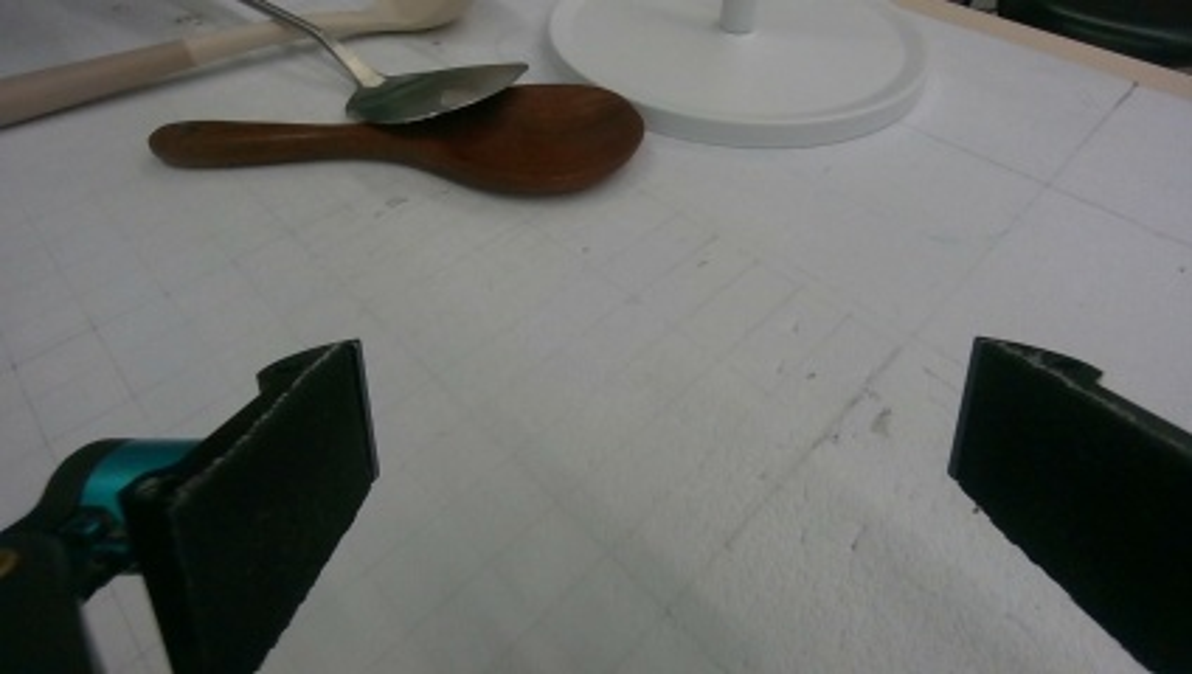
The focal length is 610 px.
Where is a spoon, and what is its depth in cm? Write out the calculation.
Pixel: (549, 136)
Endpoints: (150, 139), (639, 139)
Size in the image = 639 - 150 = 489 px
Real size ~ 20.8 cm
Distance from the camera = focal length * real size / size in the image = 610 * 20.8 / 489 = 25.9 cm
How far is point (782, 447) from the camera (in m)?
0.179
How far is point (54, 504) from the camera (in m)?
0.063
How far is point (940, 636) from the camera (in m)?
0.147
